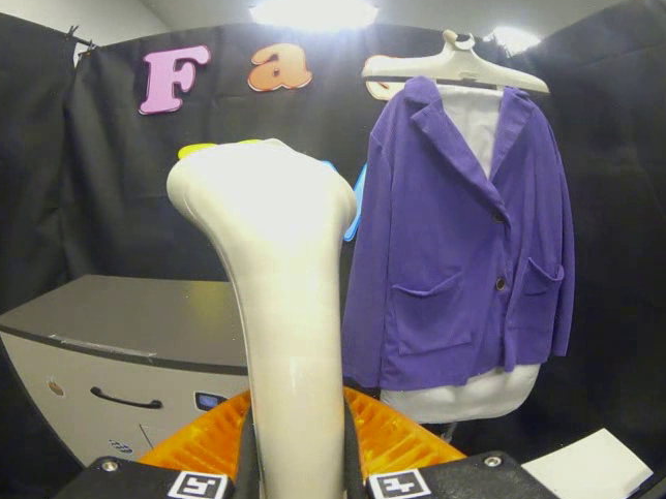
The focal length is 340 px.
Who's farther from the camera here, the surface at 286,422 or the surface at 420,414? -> the surface at 420,414
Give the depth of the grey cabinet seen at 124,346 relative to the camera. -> 33.6 centimeters
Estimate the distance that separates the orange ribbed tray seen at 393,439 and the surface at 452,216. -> 47.3 centimeters
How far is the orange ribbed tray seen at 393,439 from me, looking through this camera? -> 9.3 centimeters
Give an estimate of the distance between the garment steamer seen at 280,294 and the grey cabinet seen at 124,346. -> 33.7 centimeters
